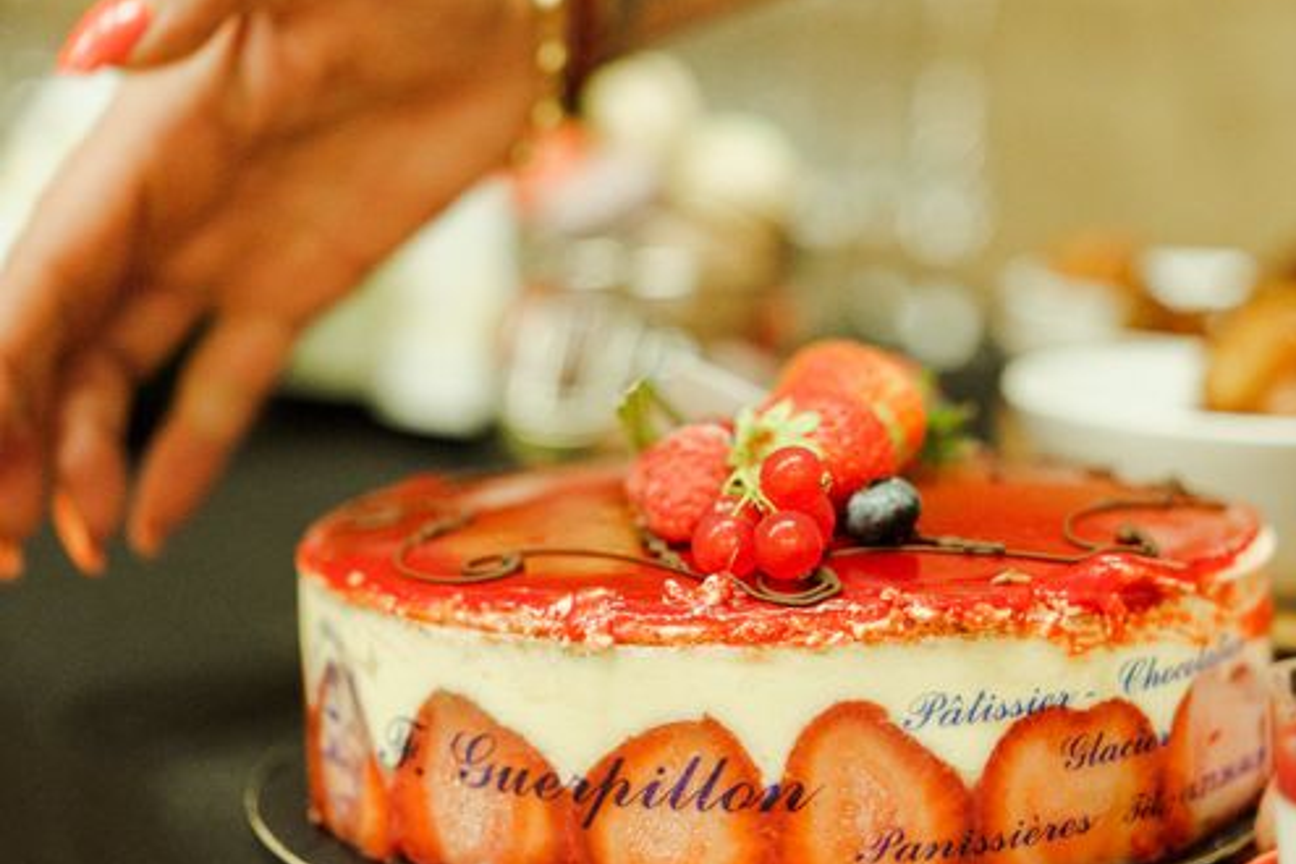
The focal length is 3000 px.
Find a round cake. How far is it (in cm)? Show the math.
Location: (786, 692)
Edges: (307, 700), (1258, 684)
Span in the image = √((1258 − 307)² + (700 − 684)²) = 951 px
True span ≈ 18.4 cm
Depth = focal length × true span / span in the image = 3000 × 18.4 / 951 = 58.0 cm
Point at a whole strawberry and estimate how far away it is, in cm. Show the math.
Location: (865, 386)
Edges: (797, 352), (925, 420)
Span in the image = √((925 − 797)² + (420 − 352)²) = 145 px
True span ≈ 3.1 cm
Depth = focal length × true span / span in the image = 3000 × 3.1 / 145 = 64.1 cm
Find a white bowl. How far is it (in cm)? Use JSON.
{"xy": [1263, 456], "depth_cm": 74.0}
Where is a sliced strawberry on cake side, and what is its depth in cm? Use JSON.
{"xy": [870, 818], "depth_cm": 57.0}
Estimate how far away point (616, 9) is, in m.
0.795
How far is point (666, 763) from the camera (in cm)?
56.9
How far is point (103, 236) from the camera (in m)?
0.738
